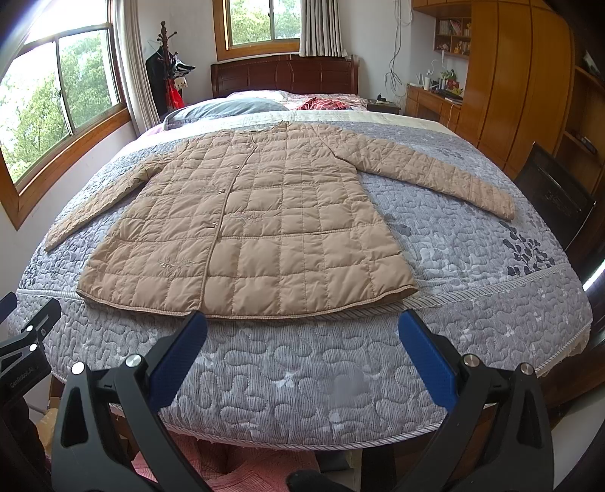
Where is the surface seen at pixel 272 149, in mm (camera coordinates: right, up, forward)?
(-70, 221, 486)

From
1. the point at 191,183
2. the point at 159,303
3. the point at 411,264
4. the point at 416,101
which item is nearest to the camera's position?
the point at 159,303

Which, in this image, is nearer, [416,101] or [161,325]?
[161,325]

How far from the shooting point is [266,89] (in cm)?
221.8

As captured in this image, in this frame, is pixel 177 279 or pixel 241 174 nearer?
pixel 177 279

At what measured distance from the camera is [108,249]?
275 mm

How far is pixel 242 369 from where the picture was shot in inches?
7.84

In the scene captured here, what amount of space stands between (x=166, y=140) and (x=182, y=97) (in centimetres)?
230.4

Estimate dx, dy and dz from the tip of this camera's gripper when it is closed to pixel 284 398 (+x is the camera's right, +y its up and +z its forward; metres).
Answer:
(-0.019, -0.103, 0.051)

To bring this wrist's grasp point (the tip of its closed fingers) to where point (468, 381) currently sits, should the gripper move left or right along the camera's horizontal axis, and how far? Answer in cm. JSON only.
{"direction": "right", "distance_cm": 5.2}

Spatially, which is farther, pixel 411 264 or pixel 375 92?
pixel 375 92

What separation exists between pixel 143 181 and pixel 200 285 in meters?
0.364

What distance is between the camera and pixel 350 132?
1.763ft

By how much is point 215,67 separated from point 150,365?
3.045 metres

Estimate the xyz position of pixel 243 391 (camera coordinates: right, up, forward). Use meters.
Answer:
(-0.057, -0.137, 0.184)

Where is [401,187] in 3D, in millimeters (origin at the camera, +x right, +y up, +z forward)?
(180, 110, 393)

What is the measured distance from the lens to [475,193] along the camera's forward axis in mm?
364

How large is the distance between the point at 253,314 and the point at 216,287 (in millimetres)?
53

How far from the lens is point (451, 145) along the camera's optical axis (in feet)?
1.856

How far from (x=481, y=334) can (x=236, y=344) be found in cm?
28.6

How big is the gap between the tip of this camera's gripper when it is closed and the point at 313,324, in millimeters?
114

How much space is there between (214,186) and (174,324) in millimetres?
251

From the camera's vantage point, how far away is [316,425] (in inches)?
6.38

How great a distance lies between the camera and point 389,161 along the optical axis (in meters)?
0.436

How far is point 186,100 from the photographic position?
2177 millimetres

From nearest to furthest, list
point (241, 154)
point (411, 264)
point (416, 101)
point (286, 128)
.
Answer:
point (411, 264), point (241, 154), point (286, 128), point (416, 101)

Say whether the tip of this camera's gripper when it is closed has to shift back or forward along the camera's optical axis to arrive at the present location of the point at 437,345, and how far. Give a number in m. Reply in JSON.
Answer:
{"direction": "back", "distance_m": 0.056}
